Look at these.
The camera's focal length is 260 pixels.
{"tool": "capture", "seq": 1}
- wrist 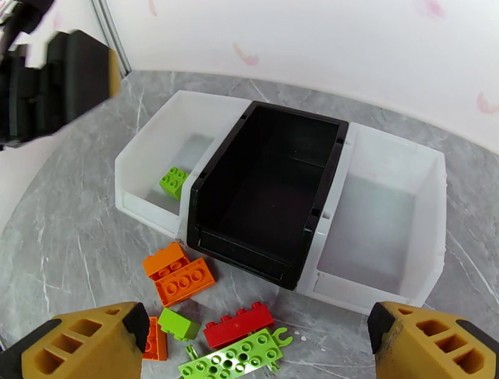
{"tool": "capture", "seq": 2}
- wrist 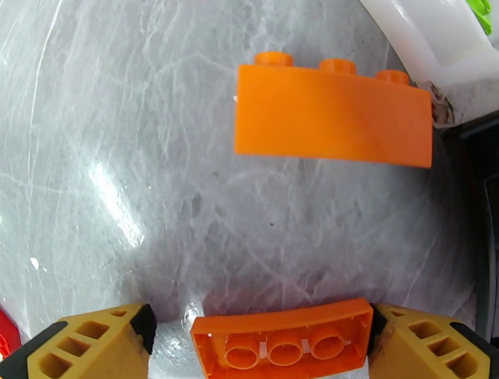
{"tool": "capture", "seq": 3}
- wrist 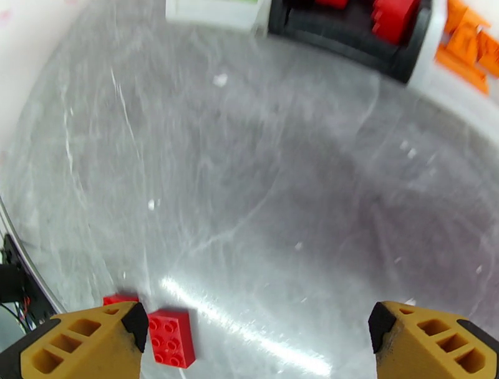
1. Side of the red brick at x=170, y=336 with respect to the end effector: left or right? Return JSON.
{"answer": "left"}
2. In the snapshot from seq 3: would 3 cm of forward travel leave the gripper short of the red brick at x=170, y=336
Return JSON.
{"answer": true}
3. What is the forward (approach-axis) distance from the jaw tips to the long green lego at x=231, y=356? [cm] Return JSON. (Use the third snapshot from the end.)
{"answer_cm": 4.9}
